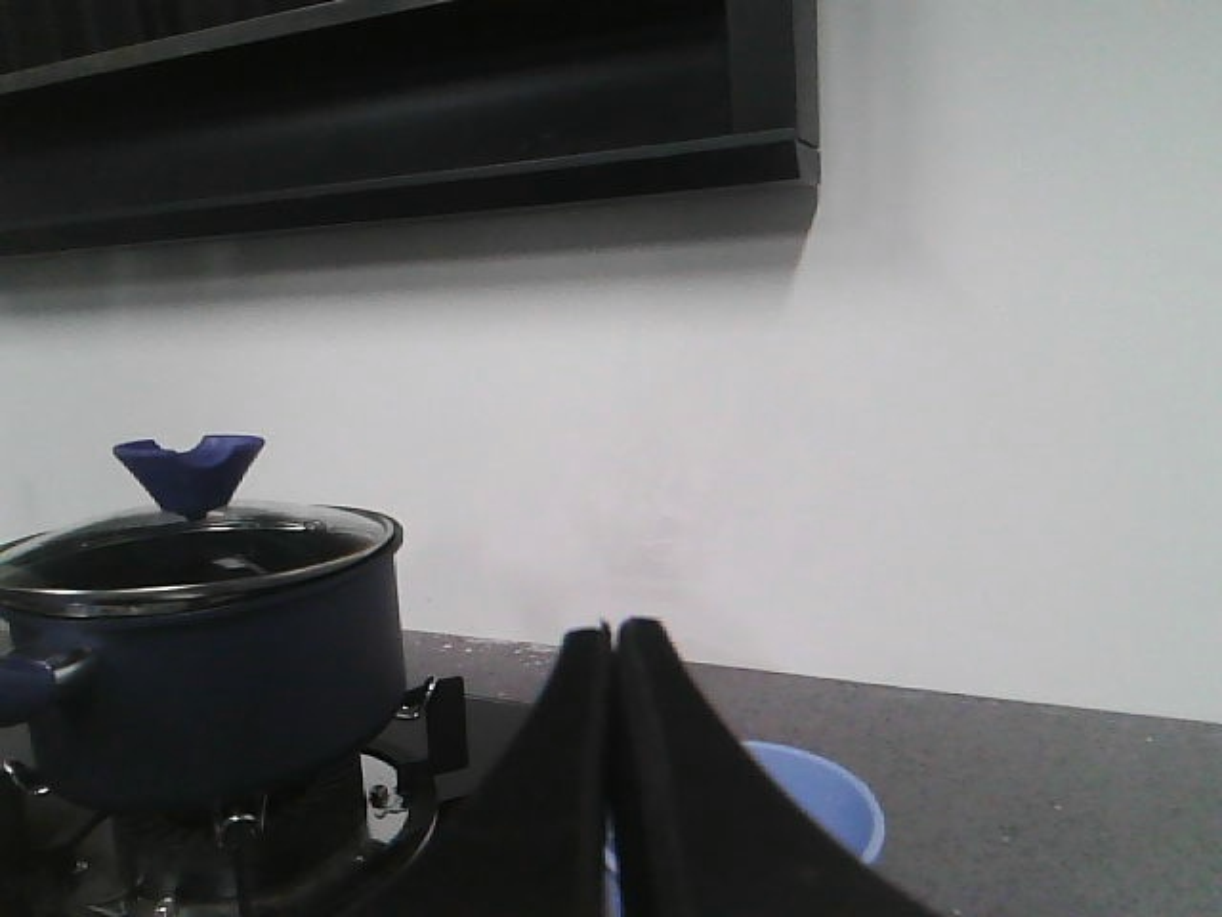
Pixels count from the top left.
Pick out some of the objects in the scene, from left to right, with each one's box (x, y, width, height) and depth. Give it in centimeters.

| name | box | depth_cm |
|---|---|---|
| dark blue cooking pot | [0, 437, 405, 375] | 35.1 |
| black wall shelf | [0, 0, 819, 254] | 62.9 |
| blue bowl | [605, 741, 281, 176] | 28.0 |

